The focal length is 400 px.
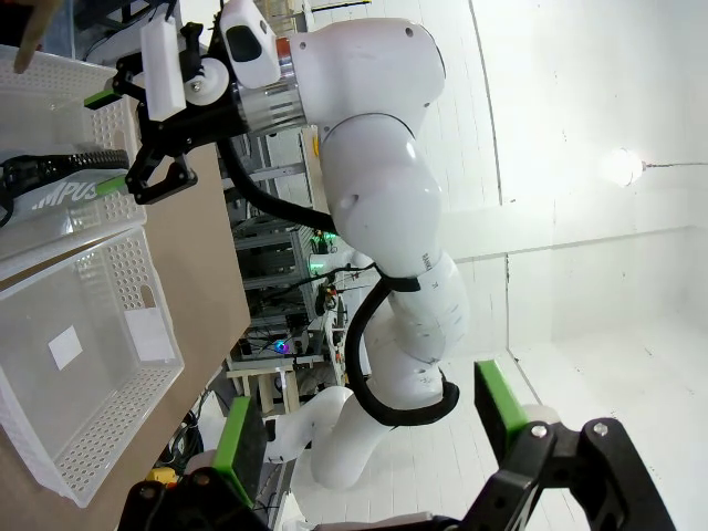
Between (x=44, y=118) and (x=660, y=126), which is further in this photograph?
(x=660, y=126)

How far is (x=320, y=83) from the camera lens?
303 millimetres

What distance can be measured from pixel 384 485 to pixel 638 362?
2886mm

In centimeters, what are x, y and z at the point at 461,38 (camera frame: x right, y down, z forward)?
(107.4, -234.2, 347.8)

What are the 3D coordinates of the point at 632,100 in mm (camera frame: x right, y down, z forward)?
(3002, -1852, 3334)

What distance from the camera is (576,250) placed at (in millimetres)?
3978

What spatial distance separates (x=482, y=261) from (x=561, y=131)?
163.5 cm

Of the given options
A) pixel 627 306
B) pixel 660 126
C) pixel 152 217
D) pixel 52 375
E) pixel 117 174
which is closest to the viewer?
pixel 52 375

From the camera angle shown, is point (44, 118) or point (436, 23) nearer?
point (44, 118)

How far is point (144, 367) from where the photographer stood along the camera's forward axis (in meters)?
0.52

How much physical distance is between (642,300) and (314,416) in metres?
4.76

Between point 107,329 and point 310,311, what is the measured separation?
7.445ft

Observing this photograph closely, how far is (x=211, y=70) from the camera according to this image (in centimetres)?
26.5

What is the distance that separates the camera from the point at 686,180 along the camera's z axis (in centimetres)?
346.3

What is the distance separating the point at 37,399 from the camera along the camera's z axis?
315 millimetres

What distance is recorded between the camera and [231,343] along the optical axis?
885mm

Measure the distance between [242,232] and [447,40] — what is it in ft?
9.16

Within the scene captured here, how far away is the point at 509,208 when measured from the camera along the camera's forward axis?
3965mm

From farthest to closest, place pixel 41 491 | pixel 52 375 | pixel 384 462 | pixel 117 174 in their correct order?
pixel 384 462
pixel 117 174
pixel 52 375
pixel 41 491

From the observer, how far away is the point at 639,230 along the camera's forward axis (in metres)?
3.77

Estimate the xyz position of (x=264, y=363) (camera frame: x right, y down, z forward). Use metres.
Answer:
(-0.660, 0.677, 2.850)

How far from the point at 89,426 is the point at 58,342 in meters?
0.11
